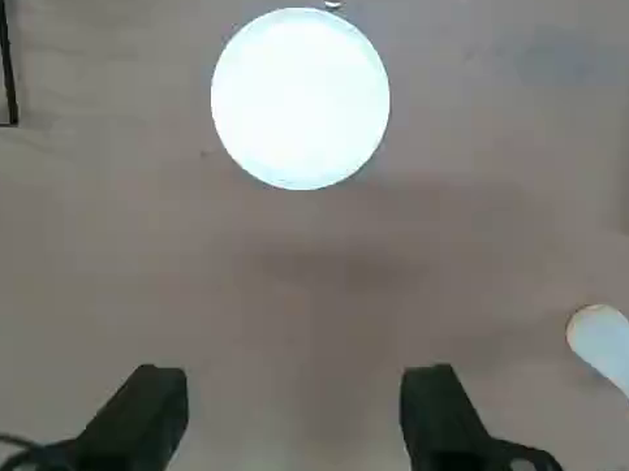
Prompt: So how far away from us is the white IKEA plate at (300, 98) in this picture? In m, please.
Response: 0.525 m, roughly.

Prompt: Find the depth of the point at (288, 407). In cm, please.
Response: Its depth is about 64.3 cm.

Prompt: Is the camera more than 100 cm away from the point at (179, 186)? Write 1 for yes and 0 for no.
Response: 0

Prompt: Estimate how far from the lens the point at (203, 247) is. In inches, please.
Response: The point at (203, 247) sits about 23.0 in away.

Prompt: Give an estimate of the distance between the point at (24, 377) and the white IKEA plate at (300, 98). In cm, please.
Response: Estimated: 49.2 cm.

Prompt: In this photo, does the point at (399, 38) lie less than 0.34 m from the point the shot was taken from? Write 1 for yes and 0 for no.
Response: 0

